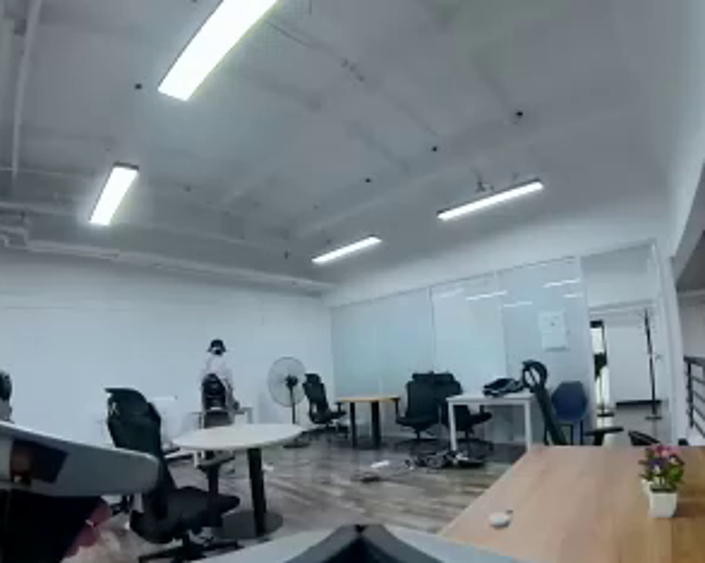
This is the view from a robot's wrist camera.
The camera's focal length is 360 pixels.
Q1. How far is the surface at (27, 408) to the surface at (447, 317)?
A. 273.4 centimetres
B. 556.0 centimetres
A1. B. 556.0 centimetres

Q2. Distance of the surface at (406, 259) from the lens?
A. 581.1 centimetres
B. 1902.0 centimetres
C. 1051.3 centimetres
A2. A. 581.1 centimetres

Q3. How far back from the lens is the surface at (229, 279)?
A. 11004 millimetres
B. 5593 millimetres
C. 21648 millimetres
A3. B. 5593 millimetres

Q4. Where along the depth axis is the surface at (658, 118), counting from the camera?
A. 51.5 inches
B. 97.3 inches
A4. B. 97.3 inches

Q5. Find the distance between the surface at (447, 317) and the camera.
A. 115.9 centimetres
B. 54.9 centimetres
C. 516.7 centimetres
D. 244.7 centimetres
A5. C. 516.7 centimetres

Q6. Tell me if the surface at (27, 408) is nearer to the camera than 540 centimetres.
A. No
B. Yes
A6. B. Yes

